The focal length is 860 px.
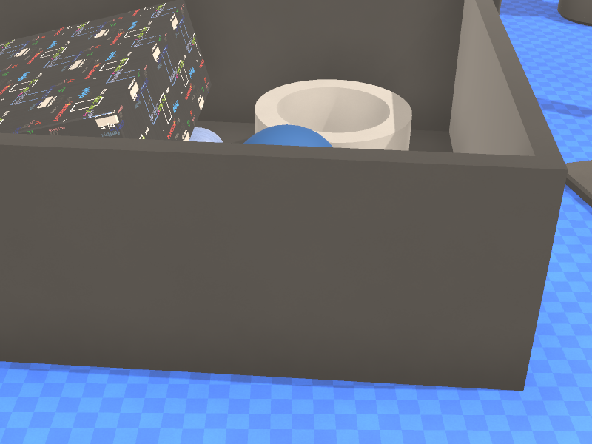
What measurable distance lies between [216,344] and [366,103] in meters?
0.254

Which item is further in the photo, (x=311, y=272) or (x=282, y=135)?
(x=282, y=135)

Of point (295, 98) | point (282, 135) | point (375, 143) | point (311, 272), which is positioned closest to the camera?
point (311, 272)

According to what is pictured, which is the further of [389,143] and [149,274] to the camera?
[389,143]

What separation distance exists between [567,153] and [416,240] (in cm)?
30.8

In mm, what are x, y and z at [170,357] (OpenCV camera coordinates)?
(-61, 66, 417)

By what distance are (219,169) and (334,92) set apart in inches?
10.32

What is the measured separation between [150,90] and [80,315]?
0.145m

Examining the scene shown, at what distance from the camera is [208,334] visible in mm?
408

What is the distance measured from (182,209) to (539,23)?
2.110 ft

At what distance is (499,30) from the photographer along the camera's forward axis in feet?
1.651

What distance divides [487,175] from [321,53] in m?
0.304

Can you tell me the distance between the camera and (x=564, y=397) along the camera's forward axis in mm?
410

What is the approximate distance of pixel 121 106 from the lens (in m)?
0.438

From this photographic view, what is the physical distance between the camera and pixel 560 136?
662 mm

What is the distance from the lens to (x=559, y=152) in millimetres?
366

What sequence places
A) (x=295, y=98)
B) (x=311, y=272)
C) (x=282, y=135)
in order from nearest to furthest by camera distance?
(x=311, y=272) → (x=282, y=135) → (x=295, y=98)

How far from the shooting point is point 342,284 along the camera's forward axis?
1.274 feet

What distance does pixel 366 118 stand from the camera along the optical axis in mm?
608

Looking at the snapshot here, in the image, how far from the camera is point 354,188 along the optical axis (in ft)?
1.190

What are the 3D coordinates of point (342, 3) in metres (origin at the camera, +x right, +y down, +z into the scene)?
(0.033, -0.157, 0.614)

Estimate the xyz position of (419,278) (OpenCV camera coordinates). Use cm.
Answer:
(5.5, 2.5, 38.4)
